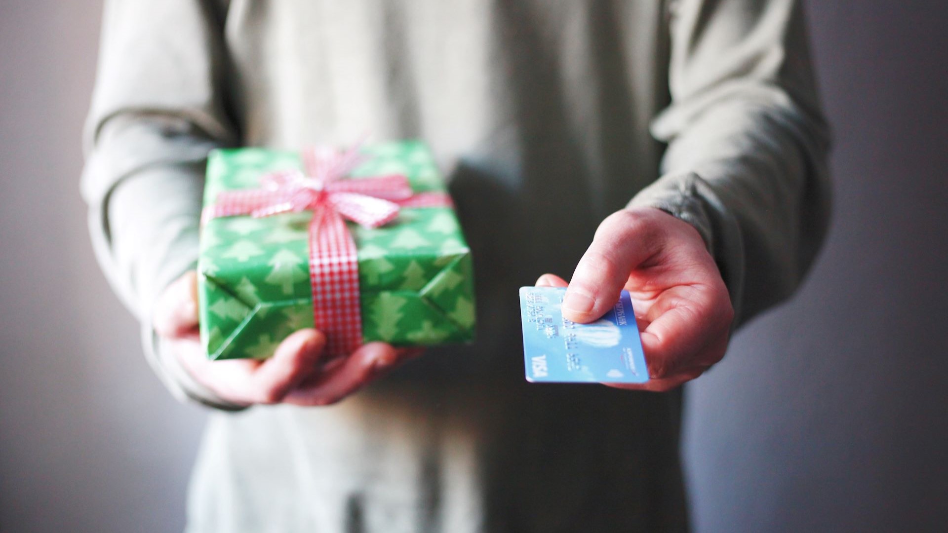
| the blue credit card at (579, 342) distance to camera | 40.1 cm. |
